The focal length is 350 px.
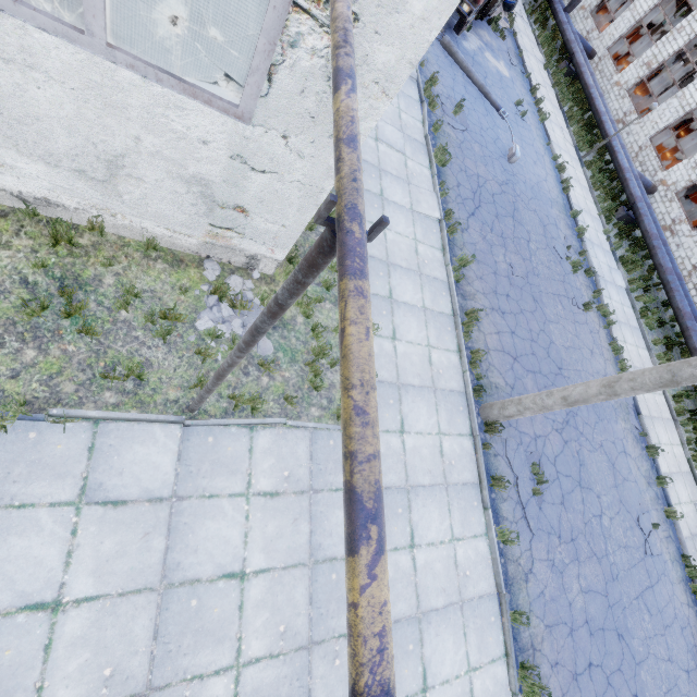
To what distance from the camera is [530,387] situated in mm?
9719

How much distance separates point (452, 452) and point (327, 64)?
686cm

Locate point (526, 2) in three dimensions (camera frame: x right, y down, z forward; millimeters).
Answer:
(12789, -24836, 25031)

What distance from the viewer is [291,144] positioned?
4.03m

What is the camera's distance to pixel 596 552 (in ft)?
29.0

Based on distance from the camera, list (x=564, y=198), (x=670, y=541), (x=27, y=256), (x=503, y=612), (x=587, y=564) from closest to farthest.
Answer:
(x=27, y=256) → (x=503, y=612) → (x=587, y=564) → (x=670, y=541) → (x=564, y=198)

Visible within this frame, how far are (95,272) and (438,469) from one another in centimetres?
685

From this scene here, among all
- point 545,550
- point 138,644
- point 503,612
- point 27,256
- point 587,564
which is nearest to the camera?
point 138,644

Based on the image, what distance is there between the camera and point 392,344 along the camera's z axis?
24.8ft

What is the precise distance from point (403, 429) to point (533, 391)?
490 centimetres

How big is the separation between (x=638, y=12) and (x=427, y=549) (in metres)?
36.8

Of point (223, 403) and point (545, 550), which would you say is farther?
point (545, 550)

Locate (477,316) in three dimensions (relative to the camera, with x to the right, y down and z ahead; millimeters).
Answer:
(3336, -830, 9008)

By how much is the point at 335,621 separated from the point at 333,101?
6.29 metres

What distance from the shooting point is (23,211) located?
4.73 meters

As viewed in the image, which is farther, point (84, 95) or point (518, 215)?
point (518, 215)

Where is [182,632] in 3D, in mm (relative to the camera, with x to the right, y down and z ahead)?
(-2020, 3450, 4238)

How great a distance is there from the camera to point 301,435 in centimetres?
583

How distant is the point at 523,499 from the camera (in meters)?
8.00

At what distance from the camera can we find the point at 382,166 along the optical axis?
951 centimetres

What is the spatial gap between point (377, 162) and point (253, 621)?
33.2 feet

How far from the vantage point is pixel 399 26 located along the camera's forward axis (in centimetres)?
302

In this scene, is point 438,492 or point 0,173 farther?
point 438,492
